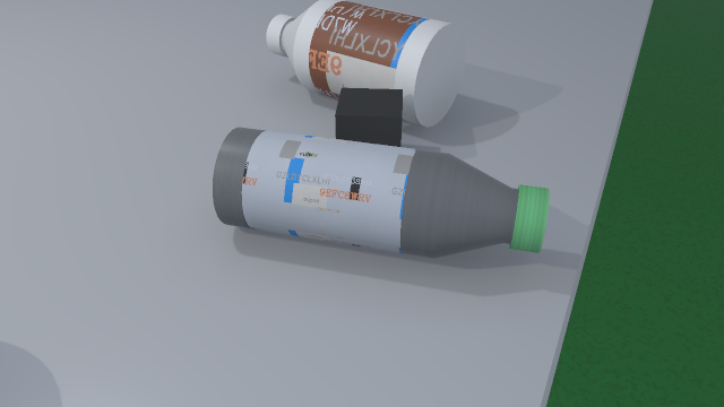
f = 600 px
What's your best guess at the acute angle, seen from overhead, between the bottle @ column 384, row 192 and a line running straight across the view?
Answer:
Roughly 15 deg.
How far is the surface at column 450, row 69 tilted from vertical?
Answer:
Roughly 0 deg.
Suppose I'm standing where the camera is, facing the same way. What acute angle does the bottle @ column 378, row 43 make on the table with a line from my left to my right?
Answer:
Roughly 36 deg.
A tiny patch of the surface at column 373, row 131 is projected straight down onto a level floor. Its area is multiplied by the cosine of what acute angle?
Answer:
Roughly 90 deg.
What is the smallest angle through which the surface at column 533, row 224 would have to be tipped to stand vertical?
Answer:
Roughly 26 deg.
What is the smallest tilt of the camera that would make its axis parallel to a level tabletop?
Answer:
Roughly 35 deg.
